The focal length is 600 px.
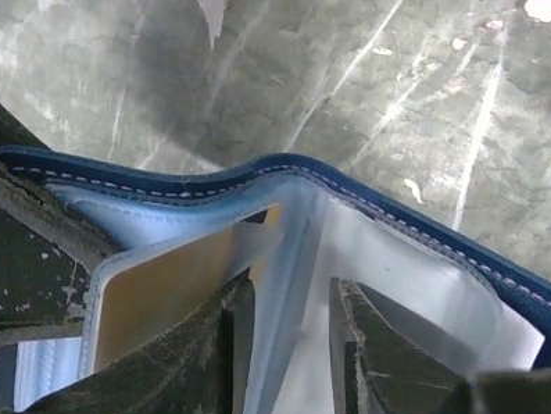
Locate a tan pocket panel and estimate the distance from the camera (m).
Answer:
[158, 288], 0.121 m

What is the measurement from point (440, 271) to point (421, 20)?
0.174ft

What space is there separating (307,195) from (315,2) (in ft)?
0.15

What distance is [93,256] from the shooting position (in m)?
0.12

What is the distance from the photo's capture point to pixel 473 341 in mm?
125

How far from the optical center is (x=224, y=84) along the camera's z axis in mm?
167

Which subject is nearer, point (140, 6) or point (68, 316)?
point (68, 316)

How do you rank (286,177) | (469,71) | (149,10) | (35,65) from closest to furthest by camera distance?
1. (469,71)
2. (286,177)
3. (149,10)
4. (35,65)

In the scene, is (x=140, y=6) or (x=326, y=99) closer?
(x=326, y=99)

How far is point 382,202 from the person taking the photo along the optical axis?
0.457 ft

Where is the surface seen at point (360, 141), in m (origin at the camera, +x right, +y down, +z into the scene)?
(0.020, -0.015, 0.142)

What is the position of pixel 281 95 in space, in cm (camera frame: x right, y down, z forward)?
(0.2, -2.8, 15.5)

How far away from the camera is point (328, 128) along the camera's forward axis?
5.79 inches

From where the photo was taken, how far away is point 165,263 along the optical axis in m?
0.12

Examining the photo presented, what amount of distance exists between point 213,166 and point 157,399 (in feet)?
0.35

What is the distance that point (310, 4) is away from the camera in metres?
0.14

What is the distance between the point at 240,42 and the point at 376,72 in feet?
0.14

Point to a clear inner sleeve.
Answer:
(412, 300)

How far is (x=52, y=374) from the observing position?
134 mm
